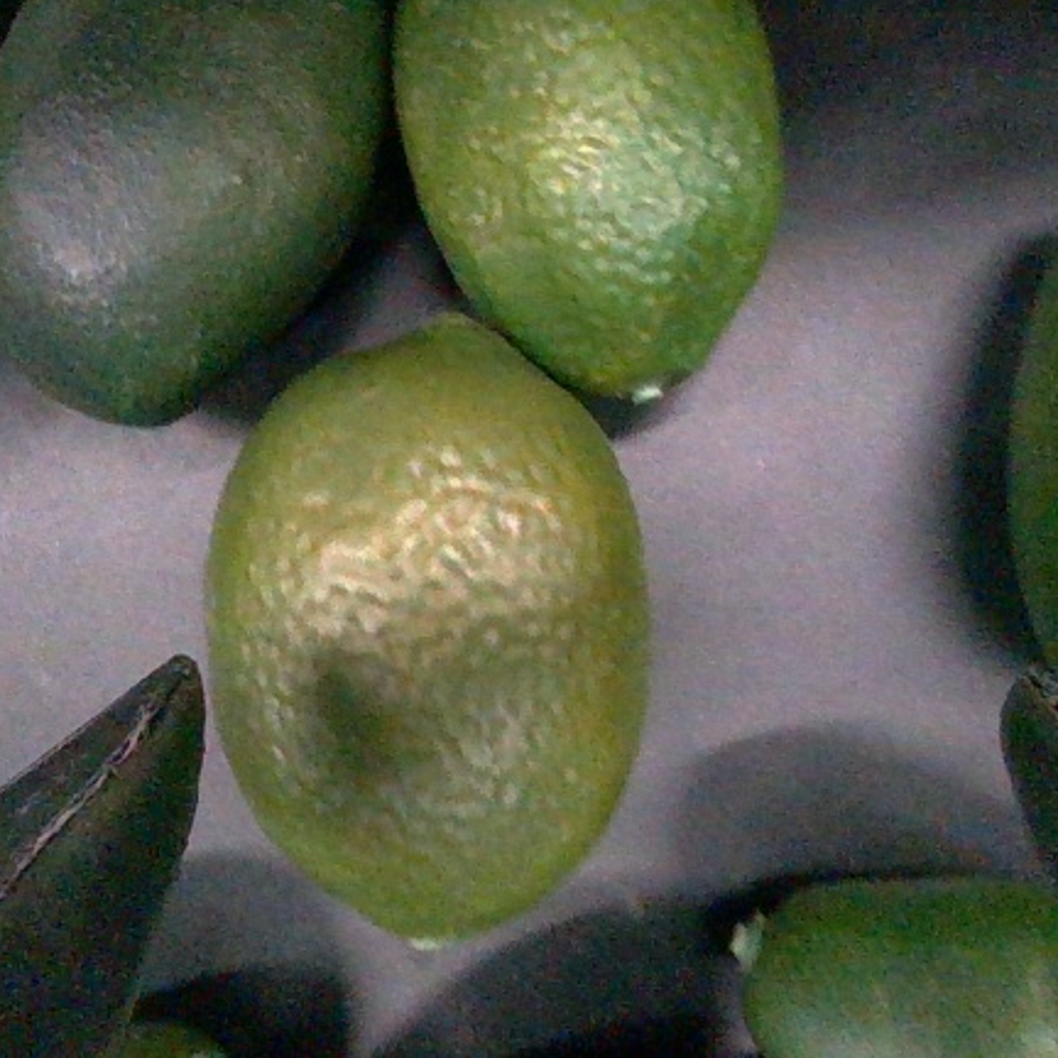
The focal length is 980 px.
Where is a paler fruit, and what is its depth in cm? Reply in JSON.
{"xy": [424, 618], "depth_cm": 12.5}
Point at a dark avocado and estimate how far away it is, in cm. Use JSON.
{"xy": [167, 153], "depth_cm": 13.2}
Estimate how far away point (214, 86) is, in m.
0.134
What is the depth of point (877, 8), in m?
0.184
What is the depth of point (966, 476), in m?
0.180
